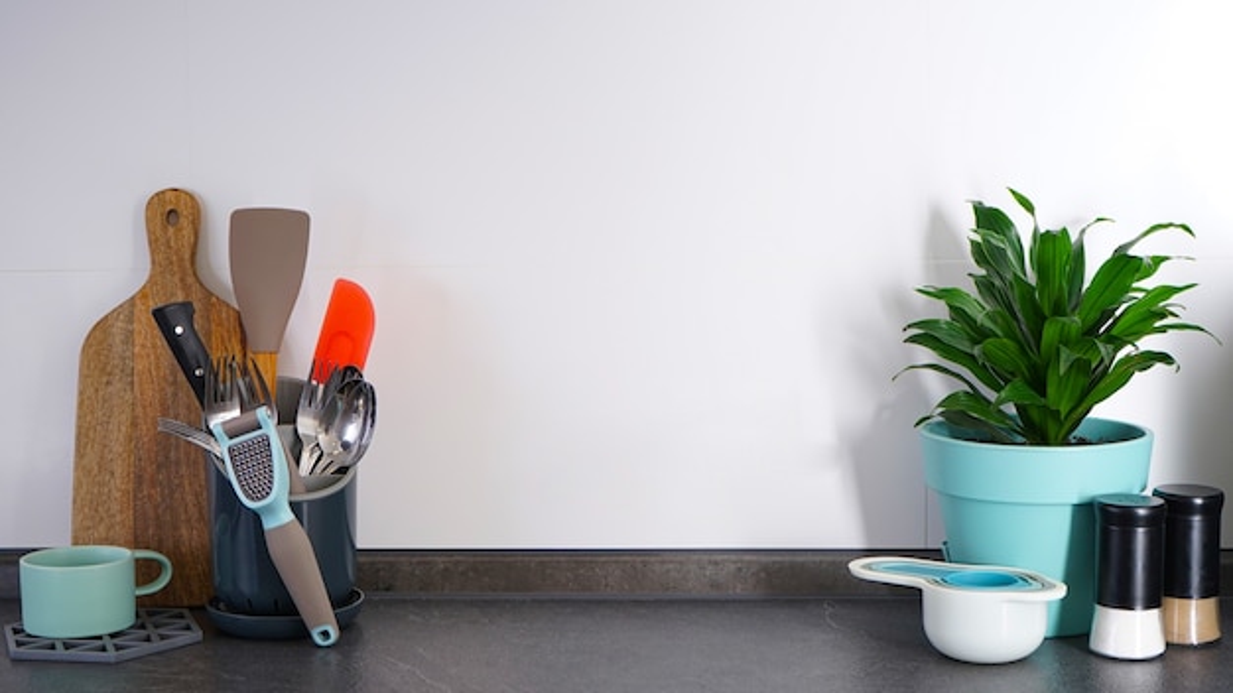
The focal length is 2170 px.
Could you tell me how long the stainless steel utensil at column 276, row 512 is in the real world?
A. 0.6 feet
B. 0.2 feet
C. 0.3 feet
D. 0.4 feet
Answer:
A. 0.6 feet
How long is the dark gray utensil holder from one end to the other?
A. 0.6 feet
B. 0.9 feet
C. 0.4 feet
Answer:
A. 0.6 feet
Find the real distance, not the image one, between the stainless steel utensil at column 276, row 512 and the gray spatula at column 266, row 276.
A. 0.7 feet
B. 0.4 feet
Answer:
A. 0.7 feet
